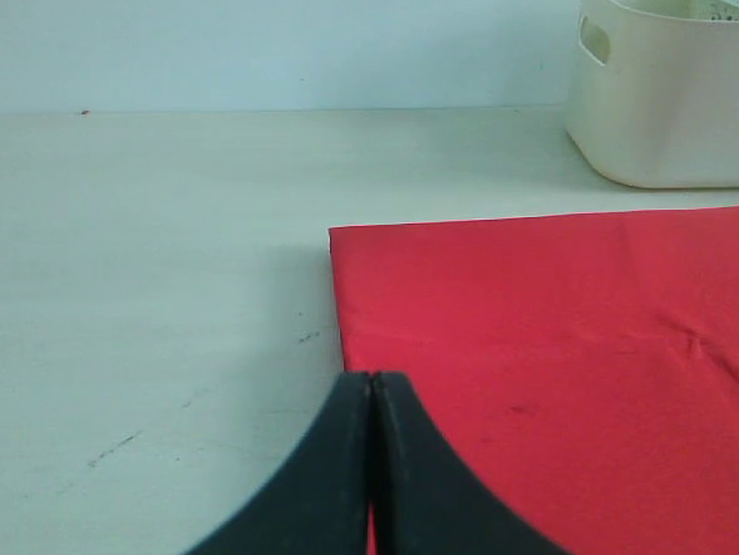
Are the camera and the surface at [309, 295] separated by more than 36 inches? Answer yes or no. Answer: No.
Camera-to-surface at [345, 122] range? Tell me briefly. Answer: About 24.8 inches from the camera.
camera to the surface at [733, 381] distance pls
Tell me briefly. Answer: 13.0 inches or so.
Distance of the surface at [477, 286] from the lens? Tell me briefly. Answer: Maybe 15.2 inches.
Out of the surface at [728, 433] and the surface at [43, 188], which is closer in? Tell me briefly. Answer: The surface at [728, 433], I think.
